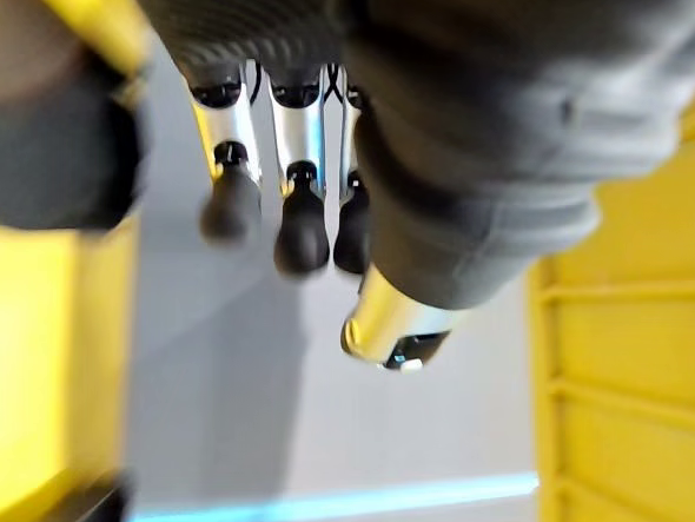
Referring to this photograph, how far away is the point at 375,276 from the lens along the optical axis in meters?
0.079

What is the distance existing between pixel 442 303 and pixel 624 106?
43 millimetres

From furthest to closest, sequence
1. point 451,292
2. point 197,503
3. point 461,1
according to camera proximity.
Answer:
point 197,503
point 451,292
point 461,1

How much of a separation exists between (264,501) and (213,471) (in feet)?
0.366

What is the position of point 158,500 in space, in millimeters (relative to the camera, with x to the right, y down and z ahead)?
(-322, 408, 600)

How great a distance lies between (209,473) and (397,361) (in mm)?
692

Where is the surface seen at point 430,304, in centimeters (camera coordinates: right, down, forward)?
(1.8, 0.9, 7.5)

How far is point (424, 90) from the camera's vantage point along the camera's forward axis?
50 mm

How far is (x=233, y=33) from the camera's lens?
0.079m

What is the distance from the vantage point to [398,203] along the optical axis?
0.062m

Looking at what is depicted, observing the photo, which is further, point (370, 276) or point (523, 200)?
point (370, 276)

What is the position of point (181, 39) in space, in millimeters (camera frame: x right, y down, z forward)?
(-38, -51, 84)

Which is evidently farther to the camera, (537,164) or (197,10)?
(197,10)

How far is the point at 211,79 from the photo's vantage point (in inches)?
4.35

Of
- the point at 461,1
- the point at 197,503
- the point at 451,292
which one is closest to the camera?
the point at 461,1

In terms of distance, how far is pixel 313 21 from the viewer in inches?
2.82

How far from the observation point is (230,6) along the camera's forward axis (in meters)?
0.072

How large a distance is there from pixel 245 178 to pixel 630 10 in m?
0.125

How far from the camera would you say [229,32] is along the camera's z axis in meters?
0.079

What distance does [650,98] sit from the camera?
0.163 ft

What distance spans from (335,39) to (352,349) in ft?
0.265

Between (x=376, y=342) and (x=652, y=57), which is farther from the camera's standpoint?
(x=376, y=342)

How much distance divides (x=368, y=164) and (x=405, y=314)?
0.113ft
